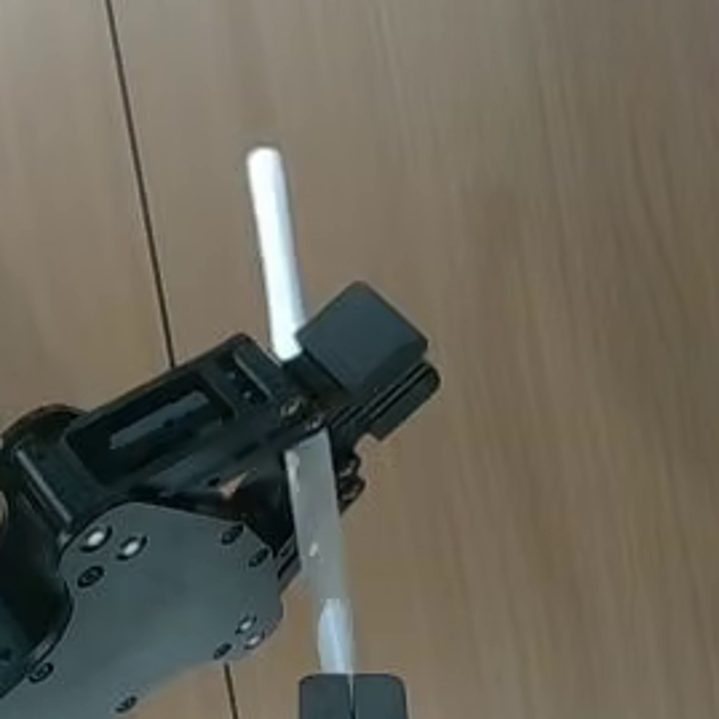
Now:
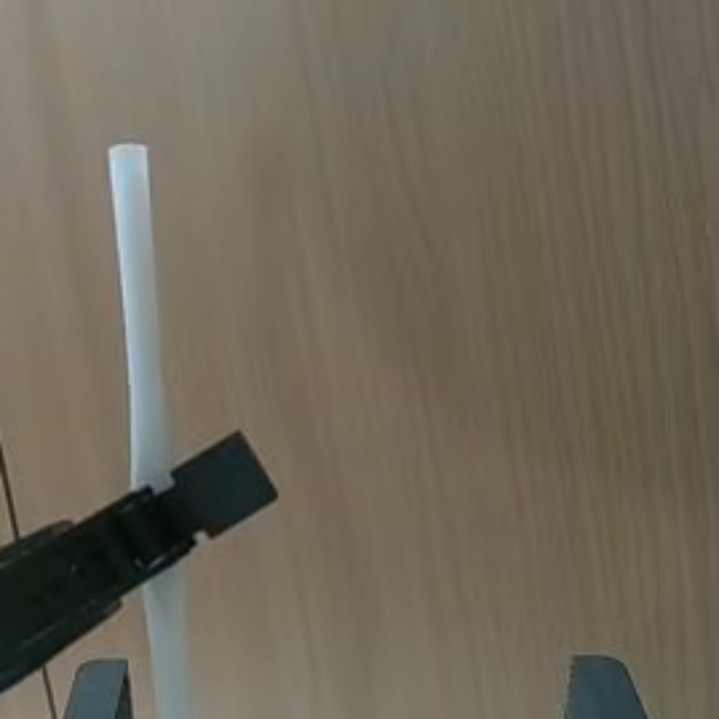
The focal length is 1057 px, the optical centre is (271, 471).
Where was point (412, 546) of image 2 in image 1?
[649, 605]
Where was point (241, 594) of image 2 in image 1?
[453, 646]
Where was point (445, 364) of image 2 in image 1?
[692, 419]
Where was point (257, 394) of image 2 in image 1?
[478, 444]
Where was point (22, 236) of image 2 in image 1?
[228, 284]
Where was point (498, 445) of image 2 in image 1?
out of view
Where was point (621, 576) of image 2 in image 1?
out of view
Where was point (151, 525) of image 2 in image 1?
moved
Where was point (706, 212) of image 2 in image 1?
out of view
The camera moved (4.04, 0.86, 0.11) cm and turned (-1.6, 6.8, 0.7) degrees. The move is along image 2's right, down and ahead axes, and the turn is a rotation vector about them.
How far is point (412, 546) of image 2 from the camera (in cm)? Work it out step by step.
Match in image 1: (649, 605)
Lens distortion: small
With the camera's turn undone = (649, 605) rotated by (1.6, -6.8, -0.7) degrees = (513, 567)
Parallax in x = 513 − 412 = 101 px
Pixels from centre = 513 − 271 = 242 px
Depth = (focal length × move right − pixels from centre × move ahead) / parallax = (1057 × 4.04 − 242 × 0.11) / 101 = (4270.28 − 26.62) / 101 = 4243.66 / 101 = 42.0 cm
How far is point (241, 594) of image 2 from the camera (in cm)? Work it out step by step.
Match in image 1: (453, 646)
Lens distortion: small
With the camera's turn undone = (453, 646) rotated by (1.6, -6.8, -0.7) degrees = (327, 612)
Parallax in x = 327 − 241 = 86 px
Pixels from centre = 327 − 271 = 56 px
Depth = (focal length × move right − pixels from centre × move ahead) / parallax = (1057 × 4.04 − 56 × 0.11) / 86 = (4270.28 − 6.16) / 86 = 4264.12 / 86 = 49.6 cm
